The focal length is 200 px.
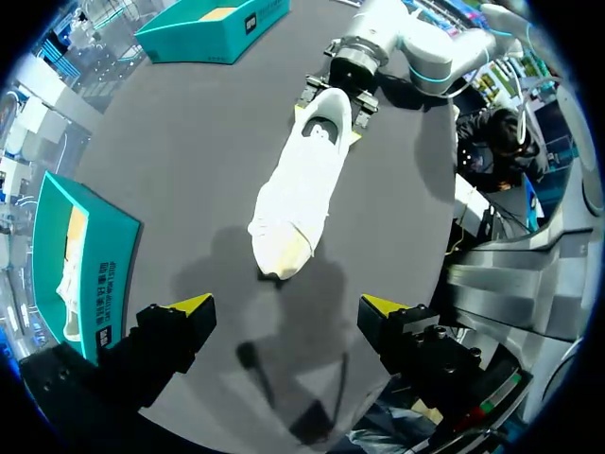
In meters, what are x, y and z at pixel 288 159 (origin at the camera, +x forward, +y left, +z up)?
(0.252, 0.010, 0.087)

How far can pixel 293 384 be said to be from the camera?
309mm

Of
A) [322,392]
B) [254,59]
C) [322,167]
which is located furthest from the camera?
[254,59]

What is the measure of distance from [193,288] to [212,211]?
0.459 ft

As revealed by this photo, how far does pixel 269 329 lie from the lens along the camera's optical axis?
0.315 m

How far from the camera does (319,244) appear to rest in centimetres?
33.2

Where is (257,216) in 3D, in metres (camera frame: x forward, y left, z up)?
(0.260, 0.051, 0.013)

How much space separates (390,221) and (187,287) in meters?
0.390

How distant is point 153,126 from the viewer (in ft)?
1.042

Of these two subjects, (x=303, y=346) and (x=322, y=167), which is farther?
(x=303, y=346)

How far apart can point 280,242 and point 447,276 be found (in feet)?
2.252

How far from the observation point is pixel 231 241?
320mm

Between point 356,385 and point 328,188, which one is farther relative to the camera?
point 356,385

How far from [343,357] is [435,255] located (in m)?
0.283

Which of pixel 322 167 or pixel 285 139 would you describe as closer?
pixel 322 167

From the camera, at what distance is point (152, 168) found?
31.3 cm

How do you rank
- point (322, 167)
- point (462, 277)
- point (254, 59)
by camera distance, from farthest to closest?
point (462, 277) > point (254, 59) > point (322, 167)

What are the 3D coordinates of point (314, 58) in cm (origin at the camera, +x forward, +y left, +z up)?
(36.1, -4.5, 41.2)

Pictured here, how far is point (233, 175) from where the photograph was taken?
32.8 cm

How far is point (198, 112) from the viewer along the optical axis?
0.329m

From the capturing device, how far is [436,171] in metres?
0.366

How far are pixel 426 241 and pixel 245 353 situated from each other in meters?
0.419

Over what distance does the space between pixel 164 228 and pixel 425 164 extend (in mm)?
551
